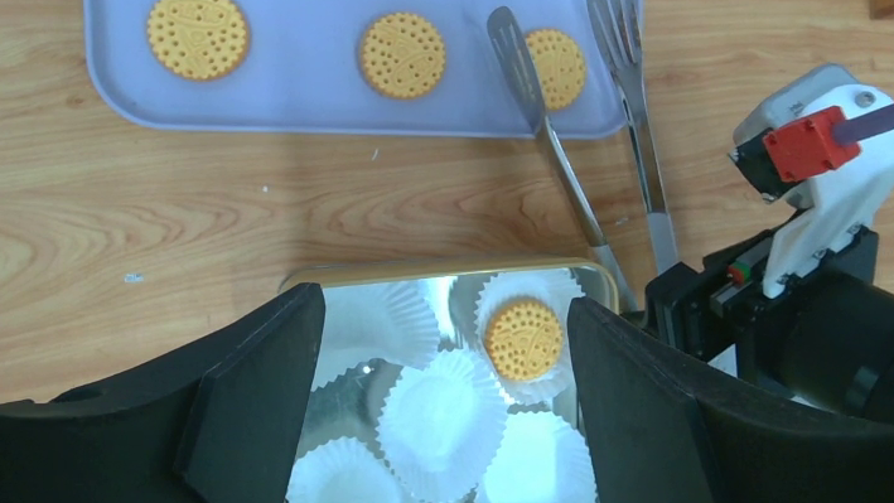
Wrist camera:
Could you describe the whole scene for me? A wooden surface holds a lavender tray with round biscuits on it, and a metal fork and another long metal utensil lie partly across the tray. Below it is a metal container with white paper liners, one of which holds a biscuit. Dark gripper fingers reach in from the bottom, and another robotic gripper is visible on the right.
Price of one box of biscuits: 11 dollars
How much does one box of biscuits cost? One box of biscuits costs 11 dollars.
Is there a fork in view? Yes, there is.
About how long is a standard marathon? About 42 kilometres.
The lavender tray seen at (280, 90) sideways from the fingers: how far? Estimate: 93 mm to the left.
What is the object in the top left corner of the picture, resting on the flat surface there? It is a round, golden biscuit with small holes in it.
